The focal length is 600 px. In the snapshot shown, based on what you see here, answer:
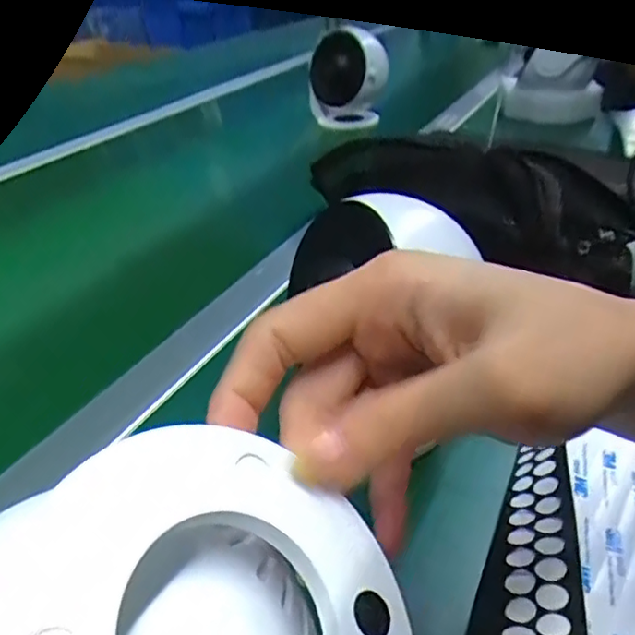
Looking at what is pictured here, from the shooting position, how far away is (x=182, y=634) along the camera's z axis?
0.408 ft

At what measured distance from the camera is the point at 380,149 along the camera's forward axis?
536 millimetres

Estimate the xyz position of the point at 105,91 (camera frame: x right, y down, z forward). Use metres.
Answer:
(-0.409, -0.436, 1.168)

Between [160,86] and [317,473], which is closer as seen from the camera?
[317,473]

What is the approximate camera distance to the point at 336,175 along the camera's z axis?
1.739 feet

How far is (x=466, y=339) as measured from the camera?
0.145m

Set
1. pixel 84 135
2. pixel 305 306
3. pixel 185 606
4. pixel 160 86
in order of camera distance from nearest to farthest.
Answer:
pixel 185 606
pixel 305 306
pixel 160 86
pixel 84 135

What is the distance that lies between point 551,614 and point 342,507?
8.7 cm

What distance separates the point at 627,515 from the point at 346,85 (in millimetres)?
649

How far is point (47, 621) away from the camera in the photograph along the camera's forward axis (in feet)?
0.318

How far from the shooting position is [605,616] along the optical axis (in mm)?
236

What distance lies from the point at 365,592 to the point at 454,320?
65 mm

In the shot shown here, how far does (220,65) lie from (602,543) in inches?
39.13

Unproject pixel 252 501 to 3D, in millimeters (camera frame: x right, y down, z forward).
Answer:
(-14, 40, 132)

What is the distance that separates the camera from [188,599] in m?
0.130

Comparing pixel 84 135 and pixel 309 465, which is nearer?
pixel 309 465

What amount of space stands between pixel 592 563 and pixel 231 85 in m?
0.949

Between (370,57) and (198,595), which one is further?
(370,57)

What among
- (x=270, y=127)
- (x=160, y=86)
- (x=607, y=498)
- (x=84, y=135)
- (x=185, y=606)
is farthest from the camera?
(x=84, y=135)

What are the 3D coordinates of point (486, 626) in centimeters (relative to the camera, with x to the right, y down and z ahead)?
(5.1, 9.4, 18.4)

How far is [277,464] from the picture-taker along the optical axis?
142mm

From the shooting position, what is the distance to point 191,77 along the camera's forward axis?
42.88 inches

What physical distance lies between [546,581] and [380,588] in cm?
8.4
